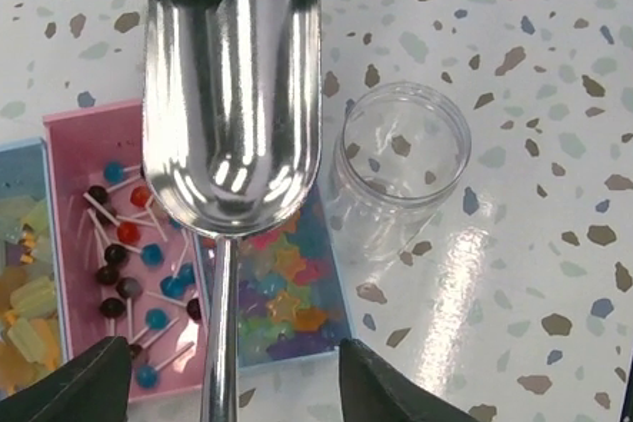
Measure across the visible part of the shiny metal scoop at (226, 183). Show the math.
True span: about 5.7 cm
Edge pixels: (148, 182), (312, 186)
Apparent span = sqrt((312 - 148)^2 + (186 - 182)^2) = 164 px
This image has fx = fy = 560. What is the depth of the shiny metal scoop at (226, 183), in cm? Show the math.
Distance = focal length * true span / apparent span = 560 * 5.7 / 164 = 19.5 cm
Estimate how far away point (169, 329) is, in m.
0.355
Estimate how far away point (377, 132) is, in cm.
26.5
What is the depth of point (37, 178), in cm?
34.6
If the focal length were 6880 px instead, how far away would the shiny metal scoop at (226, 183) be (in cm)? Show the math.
Distance = focal length * true span / apparent span = 6880 * 5.7 / 164 = 239.1 cm
